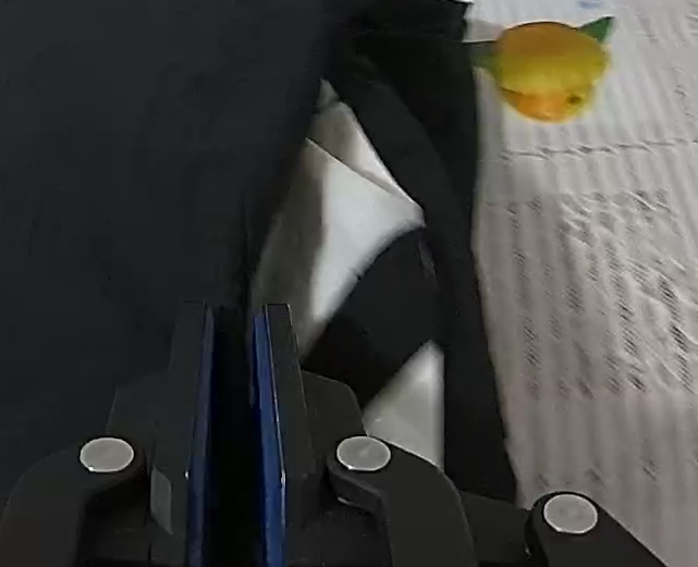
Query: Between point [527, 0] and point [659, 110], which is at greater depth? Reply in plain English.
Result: That's point [527, 0].
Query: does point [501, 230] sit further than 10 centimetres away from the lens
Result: Yes
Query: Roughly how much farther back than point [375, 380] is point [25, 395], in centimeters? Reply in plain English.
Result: Point [25, 395] is 2.4 centimetres farther back.
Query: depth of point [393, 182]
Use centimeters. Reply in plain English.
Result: Looks like 15.9 centimetres.
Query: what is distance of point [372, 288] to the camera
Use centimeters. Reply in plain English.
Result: Close to 14.1 centimetres.
